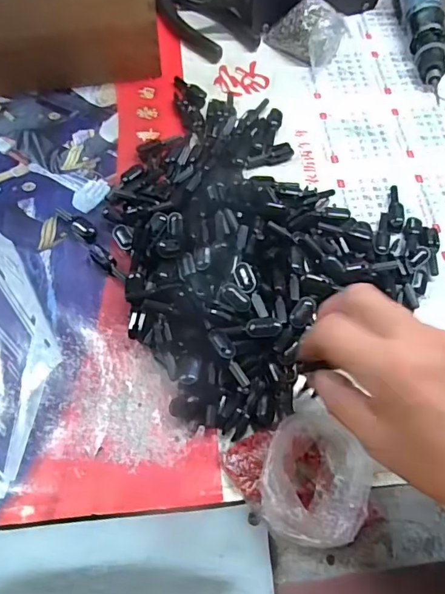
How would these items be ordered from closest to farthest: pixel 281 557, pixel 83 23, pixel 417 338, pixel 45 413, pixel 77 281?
pixel 417 338 < pixel 281 557 < pixel 45 413 < pixel 77 281 < pixel 83 23

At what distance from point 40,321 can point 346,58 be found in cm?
40.3

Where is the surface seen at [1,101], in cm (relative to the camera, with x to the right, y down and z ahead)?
(-21.1, -18.6, 45.7)

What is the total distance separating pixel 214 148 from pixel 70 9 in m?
0.17

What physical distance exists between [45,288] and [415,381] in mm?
274

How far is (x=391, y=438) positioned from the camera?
0.23 m

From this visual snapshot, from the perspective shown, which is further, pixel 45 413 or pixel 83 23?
pixel 83 23

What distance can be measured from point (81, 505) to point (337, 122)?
393mm

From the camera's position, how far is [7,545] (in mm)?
278

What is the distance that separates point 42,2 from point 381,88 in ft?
1.05

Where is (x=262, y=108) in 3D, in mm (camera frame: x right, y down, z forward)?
(38, -178, 454)

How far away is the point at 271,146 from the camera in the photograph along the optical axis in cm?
43.3

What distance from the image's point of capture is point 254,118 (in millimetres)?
446

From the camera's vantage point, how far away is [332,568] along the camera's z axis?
0.932 ft

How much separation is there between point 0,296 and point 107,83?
0.25m

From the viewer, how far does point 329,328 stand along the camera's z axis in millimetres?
244

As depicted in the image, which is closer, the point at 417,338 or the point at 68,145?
the point at 417,338

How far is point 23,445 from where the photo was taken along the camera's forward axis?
313mm

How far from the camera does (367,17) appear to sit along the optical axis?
0.53 meters

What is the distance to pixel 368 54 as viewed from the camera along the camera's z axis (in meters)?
0.51

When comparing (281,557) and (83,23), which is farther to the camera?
(83,23)

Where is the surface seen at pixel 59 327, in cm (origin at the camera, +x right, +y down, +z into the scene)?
(-12.0, 2.2, 35.2)

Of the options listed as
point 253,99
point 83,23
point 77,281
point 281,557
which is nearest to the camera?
point 281,557
